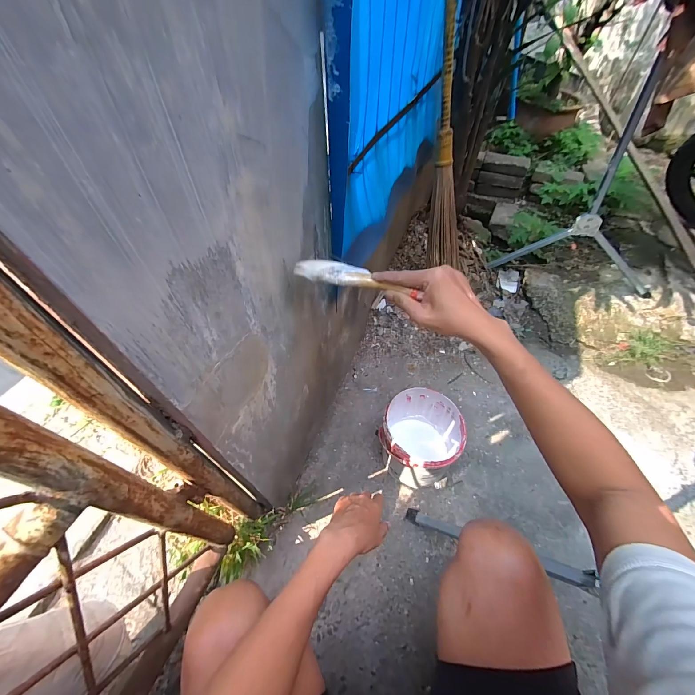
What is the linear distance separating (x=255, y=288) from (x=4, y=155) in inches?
9.38

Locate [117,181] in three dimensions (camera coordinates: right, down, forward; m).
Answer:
(-0.150, -0.107, 0.199)

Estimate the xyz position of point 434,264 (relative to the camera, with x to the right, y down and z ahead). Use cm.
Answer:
(25.9, -24.7, 91.2)

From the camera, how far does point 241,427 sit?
444mm

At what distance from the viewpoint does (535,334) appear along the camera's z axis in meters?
1.12

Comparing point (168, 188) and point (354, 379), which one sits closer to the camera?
point (168, 188)

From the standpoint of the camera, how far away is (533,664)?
13.57 inches

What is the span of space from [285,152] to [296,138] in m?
0.03

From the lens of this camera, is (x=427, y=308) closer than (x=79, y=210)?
No

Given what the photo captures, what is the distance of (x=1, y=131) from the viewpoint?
0.478 ft

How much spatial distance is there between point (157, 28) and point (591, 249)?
1676mm

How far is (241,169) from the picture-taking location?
0.30 m

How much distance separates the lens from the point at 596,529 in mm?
299

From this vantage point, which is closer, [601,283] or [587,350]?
[587,350]

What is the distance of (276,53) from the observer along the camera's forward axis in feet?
0.98

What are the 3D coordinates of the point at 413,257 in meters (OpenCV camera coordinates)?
(0.249, -0.340, 1.163)

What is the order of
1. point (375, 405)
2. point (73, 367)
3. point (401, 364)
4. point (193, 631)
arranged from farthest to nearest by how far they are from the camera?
point (401, 364) → point (375, 405) → point (193, 631) → point (73, 367)

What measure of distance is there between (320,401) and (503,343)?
1.767 ft

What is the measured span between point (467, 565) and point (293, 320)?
0.42m

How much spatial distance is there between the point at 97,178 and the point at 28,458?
0.20 meters

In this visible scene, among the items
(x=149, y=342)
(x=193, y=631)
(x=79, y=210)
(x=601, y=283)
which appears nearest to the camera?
(x=79, y=210)

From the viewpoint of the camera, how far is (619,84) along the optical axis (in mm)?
1878

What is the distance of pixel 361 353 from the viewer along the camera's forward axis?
1.03m
